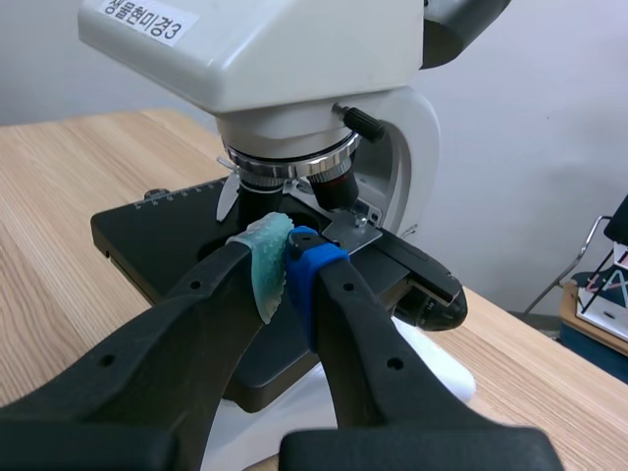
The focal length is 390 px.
The surface at [383, 277] appears at a camera distance of 208 mm.
The surface at [71, 208] appears at a camera distance of 499 mm.
The surface at [391, 97] appears at a camera distance of 185 mm.
The surface at [415, 392] appears at a camera distance of 60 mm.
The surface at [566, 128] appears at a camera distance of 1072 mm.
The surface at [275, 17] appears at a camera distance of 118 mm.
